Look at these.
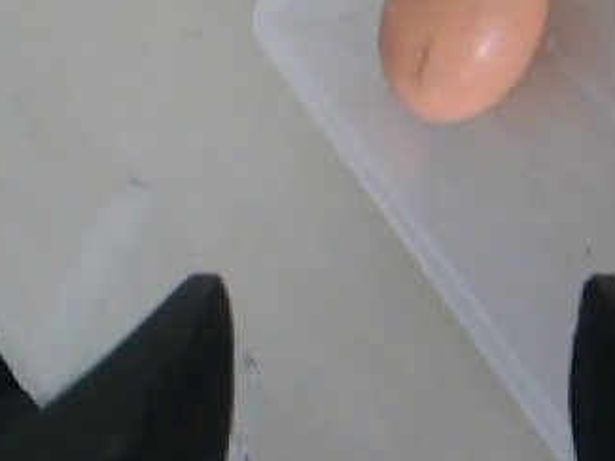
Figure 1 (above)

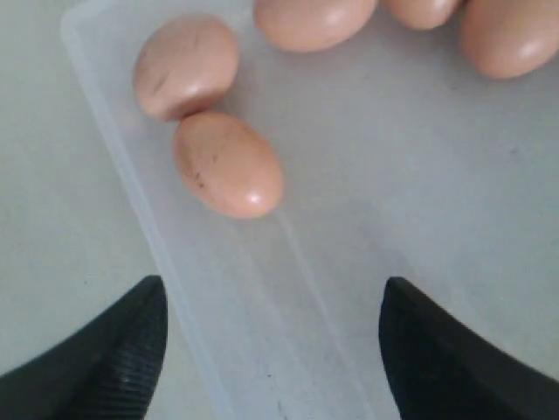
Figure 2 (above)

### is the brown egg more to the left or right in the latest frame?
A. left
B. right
A.

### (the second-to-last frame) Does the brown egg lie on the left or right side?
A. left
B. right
B.

